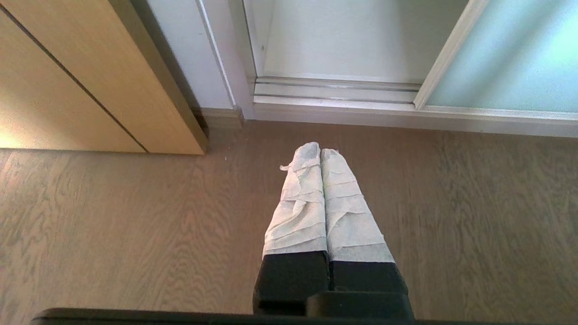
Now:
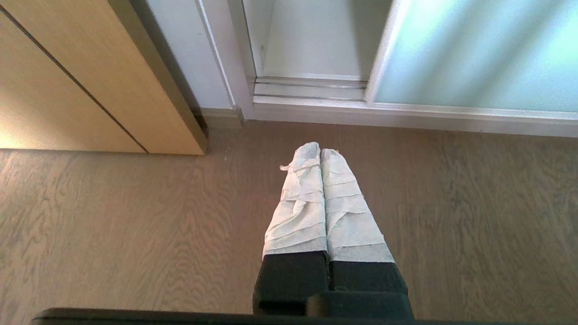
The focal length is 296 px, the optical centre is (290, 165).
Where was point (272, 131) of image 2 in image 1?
[272, 131]
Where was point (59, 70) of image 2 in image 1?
[60, 69]
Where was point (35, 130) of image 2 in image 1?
[35, 129]
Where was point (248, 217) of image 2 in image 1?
[248, 217]
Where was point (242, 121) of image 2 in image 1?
[242, 121]
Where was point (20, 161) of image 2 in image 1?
[21, 161]
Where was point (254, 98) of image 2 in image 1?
[255, 98]
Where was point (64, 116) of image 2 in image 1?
[64, 115]
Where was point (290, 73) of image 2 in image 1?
[290, 73]
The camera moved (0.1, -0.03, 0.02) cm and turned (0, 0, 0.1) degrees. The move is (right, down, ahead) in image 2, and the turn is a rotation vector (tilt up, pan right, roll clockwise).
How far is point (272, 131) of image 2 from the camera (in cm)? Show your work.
Match in image 1: (272, 131)
Lens distortion: small
Without the rotation = (272, 131) rotated by (0, 0, -0.1) degrees = (272, 131)
Shift in x = 272 - 272 = 0 px, too small to triangulate
Depth by eye ≈ 85.1 cm
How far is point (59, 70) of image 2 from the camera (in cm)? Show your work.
Match in image 1: (60, 69)
Lens distortion: small
Without the rotation = (60, 69) rotated by (0, 0, -0.1) degrees = (60, 69)
Shift in x = 60 - 59 = 1 px, too small to triangulate
Depth by eye ≈ 49.9 cm
